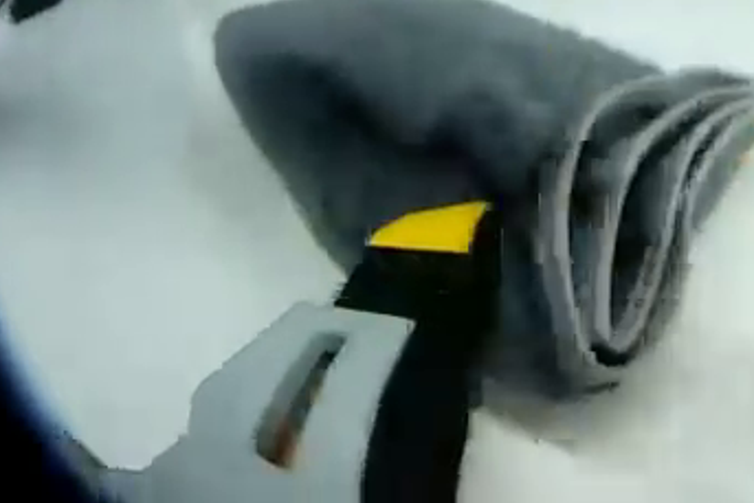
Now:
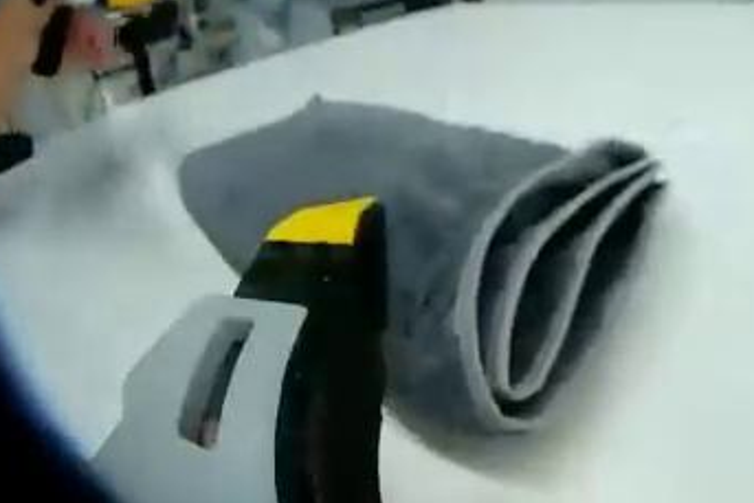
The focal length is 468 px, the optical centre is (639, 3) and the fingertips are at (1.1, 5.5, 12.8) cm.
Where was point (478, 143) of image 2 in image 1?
[567, 48]
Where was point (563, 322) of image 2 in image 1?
[659, 256]
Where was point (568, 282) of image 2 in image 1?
[661, 211]
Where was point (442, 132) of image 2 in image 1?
[527, 28]
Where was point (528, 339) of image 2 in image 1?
[624, 275]
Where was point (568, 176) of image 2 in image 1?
[661, 99]
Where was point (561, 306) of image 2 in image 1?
[655, 237]
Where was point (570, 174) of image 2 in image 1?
[664, 97]
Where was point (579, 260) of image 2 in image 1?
[670, 188]
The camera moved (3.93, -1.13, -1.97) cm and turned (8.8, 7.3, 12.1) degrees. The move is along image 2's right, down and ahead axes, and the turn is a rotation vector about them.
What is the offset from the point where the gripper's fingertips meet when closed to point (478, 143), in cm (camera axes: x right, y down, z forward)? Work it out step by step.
Same point in image 1: (567, 48)
Lens distortion: too large to triangulate
Estimated depth ≈ 26.7 cm
Right of the camera ≈ -9.9 cm
Down from the camera ≈ 8.6 cm
Offset = (right, down, depth) − fingertips = (-9.9, 8.6, 26.7) − (1.1, 5.5, 12.8) = (-11.0, 3.1, 13.9) cm
Between the fingers? no
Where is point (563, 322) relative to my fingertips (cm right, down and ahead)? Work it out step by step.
Same point in image 1: (659, 256)
Lens distortion: too large to triangulate
Estimated depth ≈ 14.2 cm
Right of the camera ≈ -2.8 cm
Down from the camera ≈ 11.8 cm
Offset = (right, down, depth) − fingertips = (-2.8, 11.8, 14.2) − (1.1, 5.5, 12.8) = (-3.9, 6.3, 1.4) cm
Between the fingers? no
